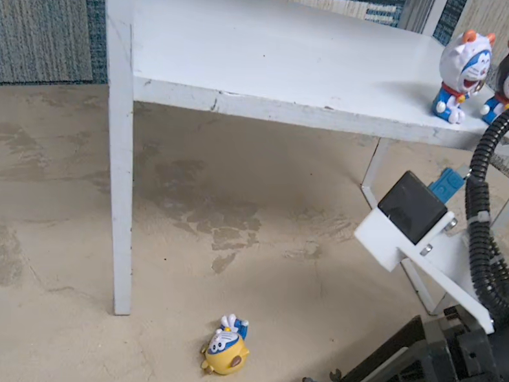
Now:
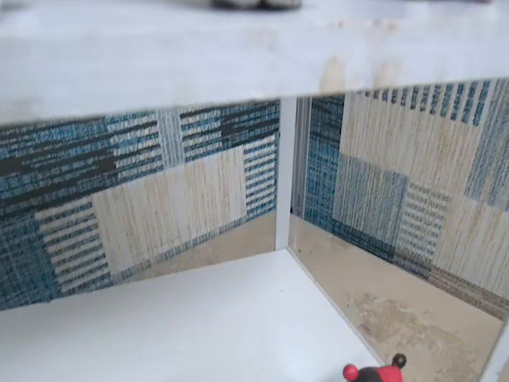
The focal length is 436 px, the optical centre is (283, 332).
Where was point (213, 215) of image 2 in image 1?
hidden
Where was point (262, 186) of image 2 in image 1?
hidden
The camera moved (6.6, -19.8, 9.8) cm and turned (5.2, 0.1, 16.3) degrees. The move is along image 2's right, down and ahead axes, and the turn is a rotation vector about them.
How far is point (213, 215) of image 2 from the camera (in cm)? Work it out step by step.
In image 1: hidden, so can't triangulate
Depth by eye ~ 70.1 cm
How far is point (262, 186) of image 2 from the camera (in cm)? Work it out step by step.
In image 1: hidden, so can't triangulate
Depth by eye ~ 75.2 cm
